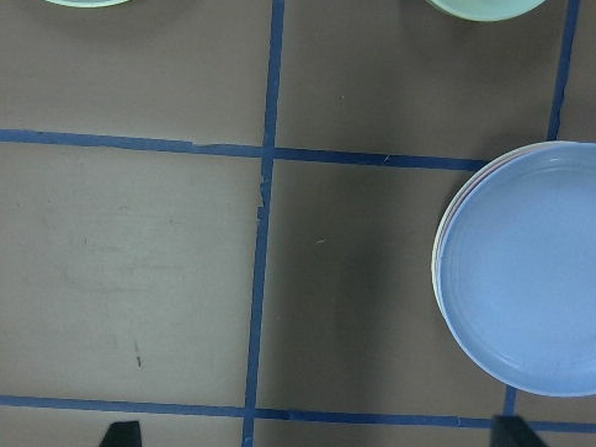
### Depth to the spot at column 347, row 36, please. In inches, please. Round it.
about 19 in

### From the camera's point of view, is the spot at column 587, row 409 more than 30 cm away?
yes

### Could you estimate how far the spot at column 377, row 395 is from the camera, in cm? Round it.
about 54 cm

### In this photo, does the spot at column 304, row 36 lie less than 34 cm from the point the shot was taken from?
no

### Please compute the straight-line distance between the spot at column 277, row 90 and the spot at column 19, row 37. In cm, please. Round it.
about 22 cm

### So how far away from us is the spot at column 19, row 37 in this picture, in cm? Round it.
about 46 cm

